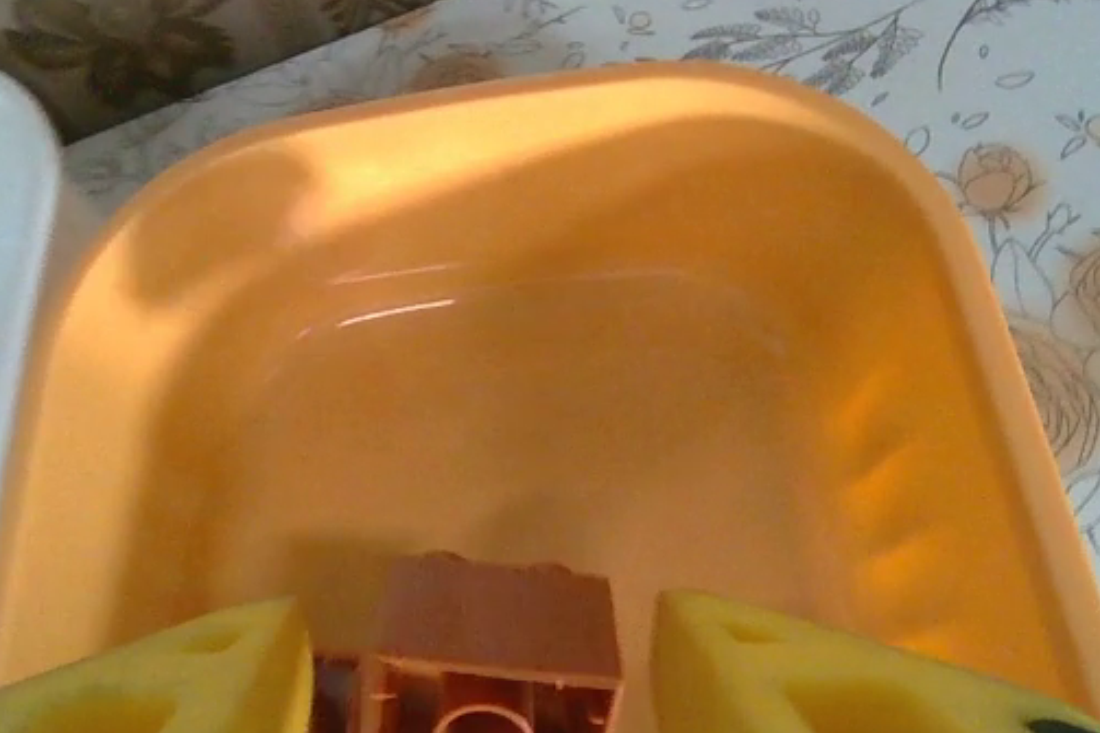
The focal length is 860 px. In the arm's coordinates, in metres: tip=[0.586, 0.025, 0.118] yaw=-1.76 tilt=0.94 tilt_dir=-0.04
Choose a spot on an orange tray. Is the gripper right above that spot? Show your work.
Orange tray: at (648, 324)
Where the gripper would land: (570, 692)
Gap right in the picture ≈ 0.025 m
Gap up in the picture ≈ 0.079 m
Picture right, in the arm's axes = (cos(yaw), sin(yaw)) = (cos(-1.76), sin(-1.76)) = (-0.188, -0.982)
Picture up, in the arm's axes = (-sin(yaw), cos(yaw)) = (0.982, -0.188)
Move = gap right × picture right + gap up × picture up = 0.025 × (-0.188, -0.982) + 0.079 × (0.982, -0.188) = (0.073, -0.039) m
Goal = tip + move = (0.586, 0.025) + (0.073, -0.039) = (0.659, -0.014) m
Length of the move = √(0.073² + (-0.039)²) = 0.083 m
Lined up (within 0.02 m)? 0.083 ≥ 0.02, so no
